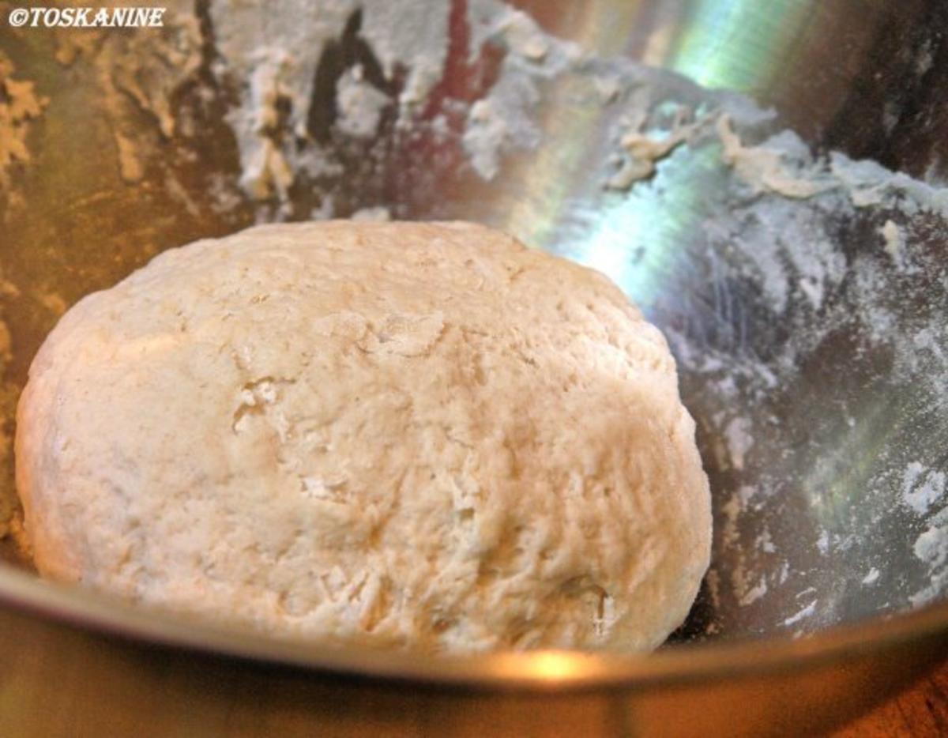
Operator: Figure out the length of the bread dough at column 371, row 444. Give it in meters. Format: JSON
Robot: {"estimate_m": 0.145}
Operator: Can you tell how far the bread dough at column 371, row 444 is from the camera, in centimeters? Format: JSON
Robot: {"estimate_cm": 28.7}
